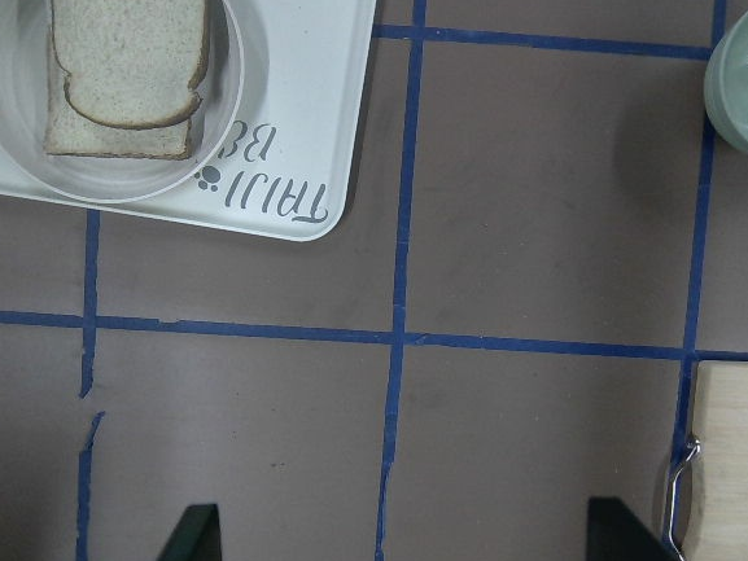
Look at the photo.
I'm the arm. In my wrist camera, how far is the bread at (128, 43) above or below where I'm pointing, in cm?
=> Up by 20.5 centimetres
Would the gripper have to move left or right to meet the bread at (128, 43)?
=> Left
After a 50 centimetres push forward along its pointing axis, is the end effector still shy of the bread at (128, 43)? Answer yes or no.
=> No
